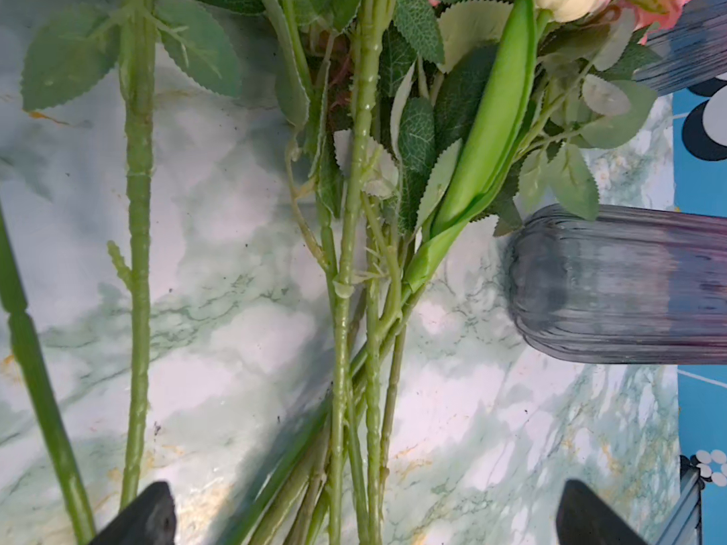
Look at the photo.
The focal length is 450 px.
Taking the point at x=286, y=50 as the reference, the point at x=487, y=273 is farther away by 0.151 metres.
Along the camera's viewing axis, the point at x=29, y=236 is 0.135 metres out.
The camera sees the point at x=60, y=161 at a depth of 0.139 metres.
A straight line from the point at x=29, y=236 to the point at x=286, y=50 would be 0.098 metres long.
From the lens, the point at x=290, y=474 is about 0.191 metres away.
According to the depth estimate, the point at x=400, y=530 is 0.252 metres from the camera.
